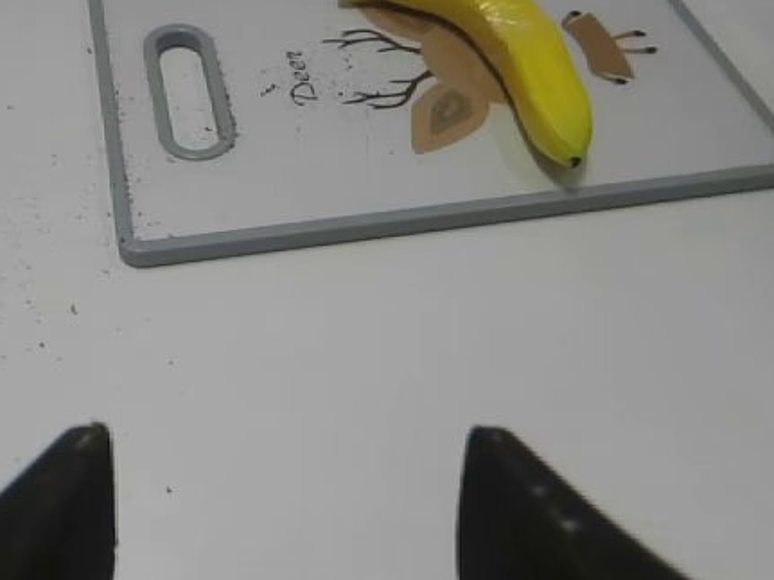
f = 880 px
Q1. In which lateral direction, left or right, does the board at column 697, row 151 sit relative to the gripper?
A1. right

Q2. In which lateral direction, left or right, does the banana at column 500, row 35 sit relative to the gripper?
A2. right

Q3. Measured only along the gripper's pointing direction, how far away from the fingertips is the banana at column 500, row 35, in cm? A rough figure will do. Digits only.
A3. 38

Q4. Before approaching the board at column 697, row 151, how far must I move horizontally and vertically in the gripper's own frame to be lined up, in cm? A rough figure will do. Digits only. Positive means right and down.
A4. 22, 4

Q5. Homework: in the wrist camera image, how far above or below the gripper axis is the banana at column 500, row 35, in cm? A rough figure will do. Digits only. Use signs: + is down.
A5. -2

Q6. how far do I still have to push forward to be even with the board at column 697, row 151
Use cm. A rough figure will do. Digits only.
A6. 35

